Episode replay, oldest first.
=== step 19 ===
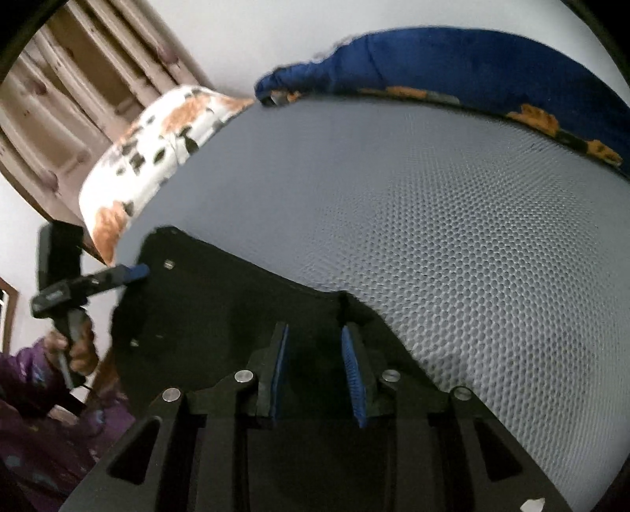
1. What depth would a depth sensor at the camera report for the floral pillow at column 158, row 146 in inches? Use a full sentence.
Measured from the camera, the floral pillow at column 158, row 146 is 21.4 inches away.
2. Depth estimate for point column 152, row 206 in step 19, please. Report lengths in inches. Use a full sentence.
The estimated depth of point column 152, row 206 in step 19 from the camera is 19.8 inches.
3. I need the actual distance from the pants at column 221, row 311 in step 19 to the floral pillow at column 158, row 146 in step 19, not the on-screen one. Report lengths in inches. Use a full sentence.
The 3D distance between the pants at column 221, row 311 in step 19 and the floral pillow at column 158, row 146 in step 19 comes to 25.4 inches.
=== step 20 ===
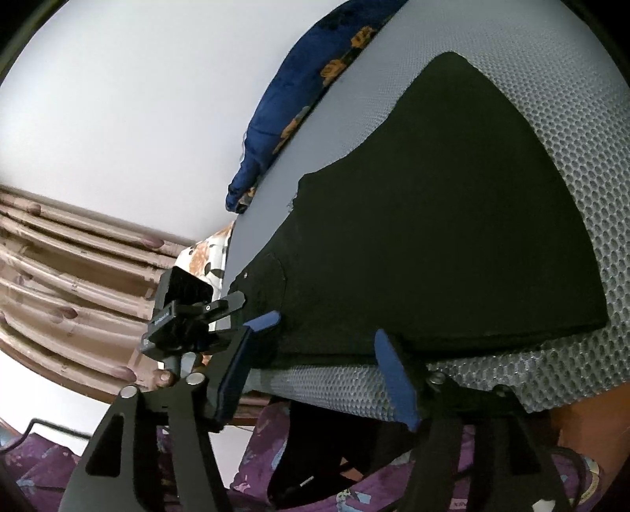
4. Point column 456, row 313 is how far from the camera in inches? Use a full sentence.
Point column 456, row 313 appears at a camera distance of 3.8 inches.
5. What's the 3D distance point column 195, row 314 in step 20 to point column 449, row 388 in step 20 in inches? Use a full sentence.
Measured point to point, point column 195, row 314 in step 20 and point column 449, row 388 in step 20 are 8.9 inches apart.
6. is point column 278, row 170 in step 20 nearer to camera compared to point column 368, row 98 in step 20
No
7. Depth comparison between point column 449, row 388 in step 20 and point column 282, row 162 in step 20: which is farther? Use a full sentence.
As for point column 449, row 388 in step 20 and point column 282, row 162 in step 20, the farther away is point column 282, row 162 in step 20.
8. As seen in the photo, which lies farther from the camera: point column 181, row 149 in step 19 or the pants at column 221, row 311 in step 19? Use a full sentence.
Between point column 181, row 149 in step 19 and the pants at column 221, row 311 in step 19, the one lying at greater depth is point column 181, row 149 in step 19.
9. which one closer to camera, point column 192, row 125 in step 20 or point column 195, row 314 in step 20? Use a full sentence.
Of point column 192, row 125 in step 20 and point column 195, row 314 in step 20, the camera is closer to point column 195, row 314 in step 20.
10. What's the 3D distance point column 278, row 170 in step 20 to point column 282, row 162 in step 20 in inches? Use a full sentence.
The straight-line distance between point column 278, row 170 in step 20 and point column 282, row 162 in step 20 is 0.9 inches.
